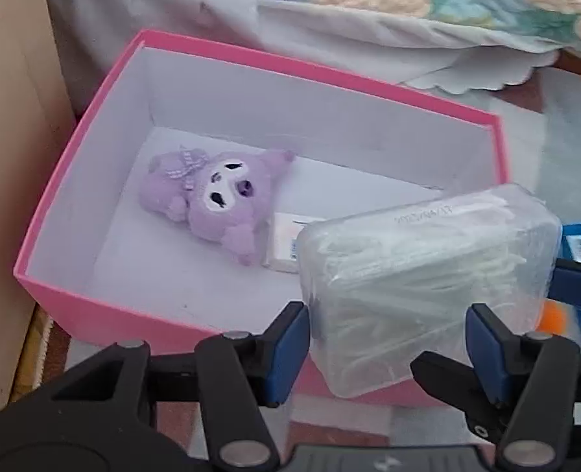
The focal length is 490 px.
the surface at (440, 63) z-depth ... 43 cm
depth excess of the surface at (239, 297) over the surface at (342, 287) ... 21 cm
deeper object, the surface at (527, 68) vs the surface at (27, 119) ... the surface at (527, 68)
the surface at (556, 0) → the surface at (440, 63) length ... 14 cm
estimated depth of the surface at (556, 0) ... 31 cm
